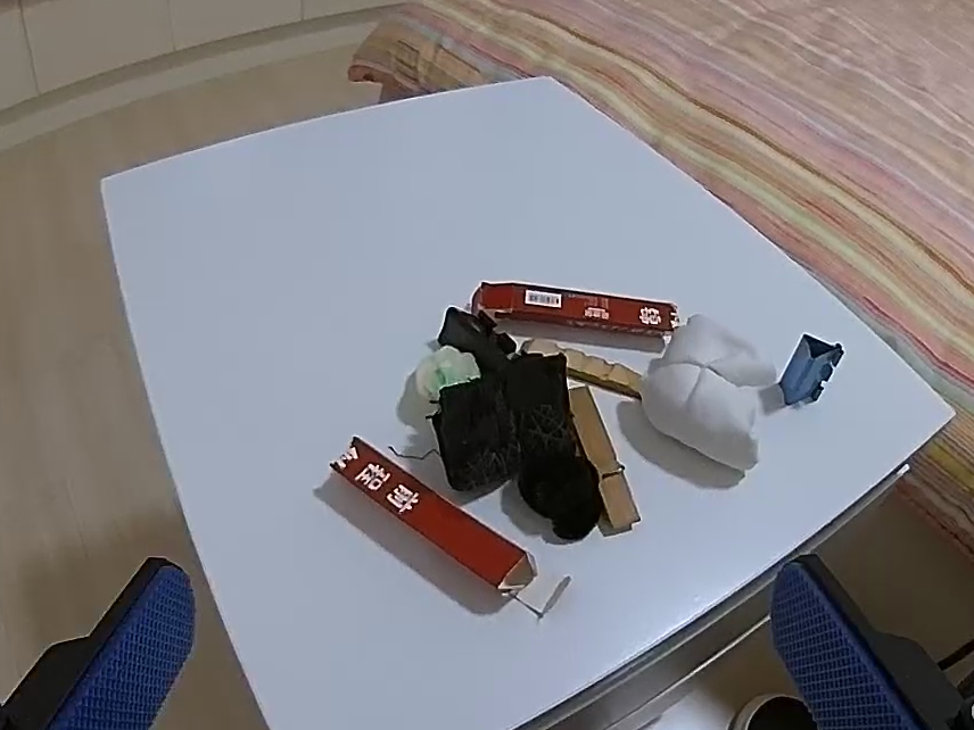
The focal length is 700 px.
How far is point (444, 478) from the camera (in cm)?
26.5
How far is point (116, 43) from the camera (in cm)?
133.6
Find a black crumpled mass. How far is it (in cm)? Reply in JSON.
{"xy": [501, 438], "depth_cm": 24.8}
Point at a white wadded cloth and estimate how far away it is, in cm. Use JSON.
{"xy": [704, 403], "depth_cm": 26.3}
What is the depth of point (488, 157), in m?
0.43
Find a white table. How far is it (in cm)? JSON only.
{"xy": [295, 243], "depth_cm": 35.6}
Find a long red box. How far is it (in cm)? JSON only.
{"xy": [428, 511], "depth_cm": 23.8}
